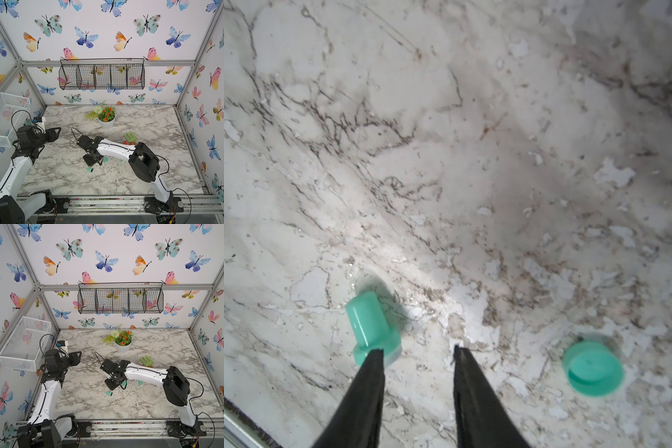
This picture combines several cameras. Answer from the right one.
(1) Ignoring left-right and up-down, how far ahead of the fingers along the gripper's axis is the teal cap near column 592, row 368?
Solution: 0.9 inches.
(2) With a tolerance of 2 inches, is the gripper pointed at the teal stamp near column 372, row 330?
Solution: Yes.
(3) what's the side-to-side gap from the fingers to the teal cap near column 592, row 368
Solution: Right by 3.7 inches.
(4) Report the distance the teal stamp near column 372, row 330 lies ahead of the fingertips along the gripper's heading.
Solution: 1.2 inches.
(5) Relative to the claw's center line in the wrist camera, how far up or down is the teal cap near column 592, row 368?
Solution: Down by 1.3 inches.
